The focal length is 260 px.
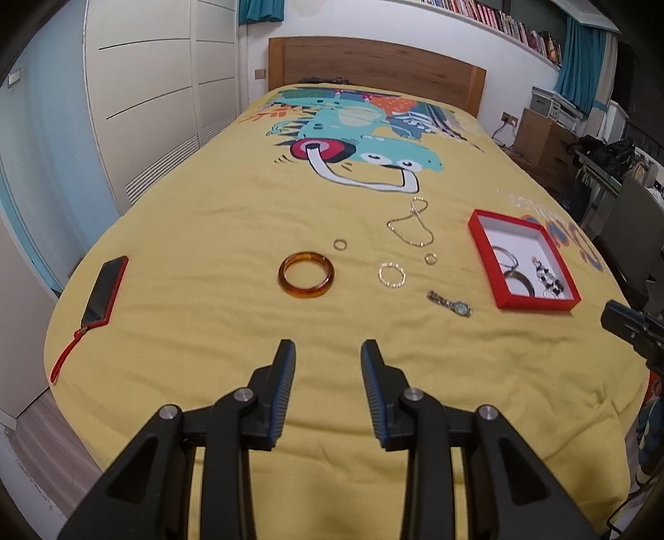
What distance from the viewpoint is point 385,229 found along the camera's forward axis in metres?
0.420

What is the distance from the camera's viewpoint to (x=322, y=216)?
437 mm

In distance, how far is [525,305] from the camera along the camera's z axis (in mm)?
310

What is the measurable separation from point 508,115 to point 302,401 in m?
2.366

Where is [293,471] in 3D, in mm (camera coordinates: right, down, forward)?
(-33, 181, 190)

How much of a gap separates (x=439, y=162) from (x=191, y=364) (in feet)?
2.619

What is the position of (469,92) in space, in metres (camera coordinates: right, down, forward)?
(1.035, -1.376, 1.270)

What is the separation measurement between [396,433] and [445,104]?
1.811 metres

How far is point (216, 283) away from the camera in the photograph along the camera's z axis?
33.8 centimetres

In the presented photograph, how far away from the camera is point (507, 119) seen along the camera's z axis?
1379 mm

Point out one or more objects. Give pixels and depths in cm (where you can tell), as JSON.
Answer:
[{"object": "wooden headboard", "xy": [373, 66], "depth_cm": 127.4}, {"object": "wristwatch", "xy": [450, 303], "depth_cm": 33.1}, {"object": "red box", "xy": [483, 245], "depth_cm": 38.6}, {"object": "gold chain", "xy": [411, 226]}, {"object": "yellow bedspread", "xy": [207, 216], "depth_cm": 44.5}, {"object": "amber bangle", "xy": [306, 274]}]

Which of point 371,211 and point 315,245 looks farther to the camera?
point 371,211

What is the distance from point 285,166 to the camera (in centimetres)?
57.6

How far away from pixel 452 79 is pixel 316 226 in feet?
5.947

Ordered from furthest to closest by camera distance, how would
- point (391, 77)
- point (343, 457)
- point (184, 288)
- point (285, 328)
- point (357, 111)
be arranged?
point (391, 77) > point (357, 111) > point (184, 288) > point (285, 328) > point (343, 457)

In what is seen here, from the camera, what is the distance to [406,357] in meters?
0.280

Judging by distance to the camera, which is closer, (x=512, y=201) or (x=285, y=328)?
(x=285, y=328)

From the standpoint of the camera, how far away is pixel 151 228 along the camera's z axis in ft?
1.424
